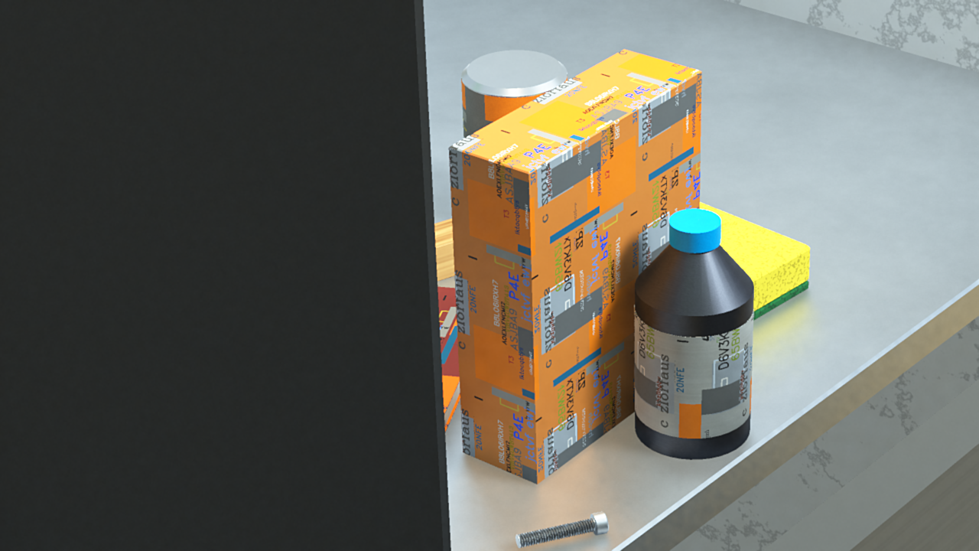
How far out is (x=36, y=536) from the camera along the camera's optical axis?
1.038m

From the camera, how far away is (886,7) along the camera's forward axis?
5.984ft

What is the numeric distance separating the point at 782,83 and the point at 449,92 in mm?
266

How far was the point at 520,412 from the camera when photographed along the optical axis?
1.286 m

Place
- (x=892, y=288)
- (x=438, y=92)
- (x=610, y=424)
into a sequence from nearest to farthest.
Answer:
(x=610, y=424)
(x=892, y=288)
(x=438, y=92)

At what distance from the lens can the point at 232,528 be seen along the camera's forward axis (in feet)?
3.239

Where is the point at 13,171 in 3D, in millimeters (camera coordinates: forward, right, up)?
(938, -200, 44)

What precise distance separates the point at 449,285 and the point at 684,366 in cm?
26.8

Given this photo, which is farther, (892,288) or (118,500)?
(892,288)

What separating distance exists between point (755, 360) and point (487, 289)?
0.766 ft

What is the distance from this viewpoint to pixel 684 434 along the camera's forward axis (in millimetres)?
1313

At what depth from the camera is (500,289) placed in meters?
1.255

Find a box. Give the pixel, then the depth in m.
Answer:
[564,254], 1.254 m

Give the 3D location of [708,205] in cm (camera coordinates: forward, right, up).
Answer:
(160.3, 15.7, 5.0)

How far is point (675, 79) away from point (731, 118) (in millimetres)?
434

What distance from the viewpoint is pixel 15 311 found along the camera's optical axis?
38.41 inches

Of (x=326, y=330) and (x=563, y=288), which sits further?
(x=563, y=288)

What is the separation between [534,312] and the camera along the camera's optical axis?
124.7cm
